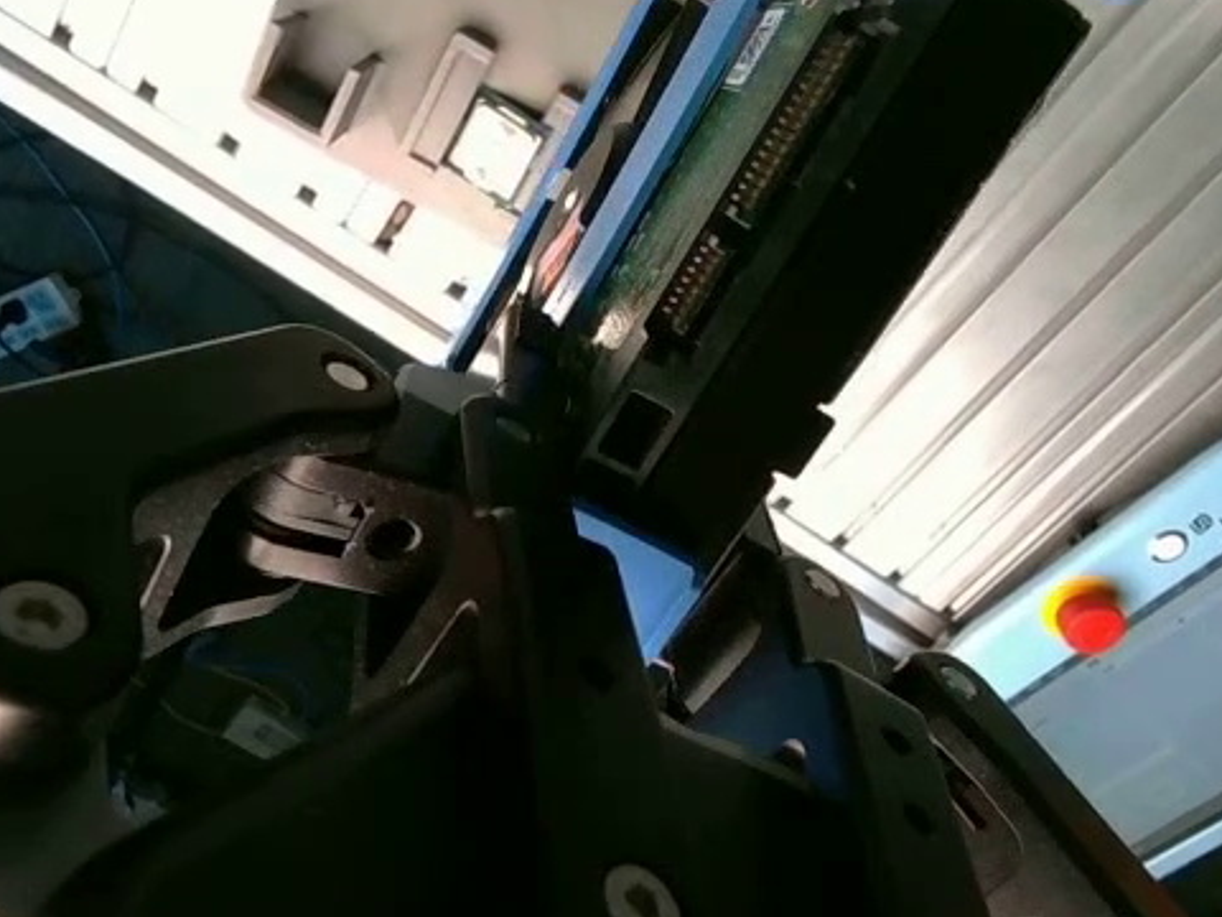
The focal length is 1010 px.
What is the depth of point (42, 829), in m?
0.07
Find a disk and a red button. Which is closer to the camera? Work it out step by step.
Disk: at (793, 166), depth ~ 11.6 cm
Red button: at (1090, 617), depth ~ 48.1 cm
Compare the depths: 11.6 < 48.1
Answer: disk
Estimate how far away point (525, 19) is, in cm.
40.3
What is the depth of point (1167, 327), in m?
0.46
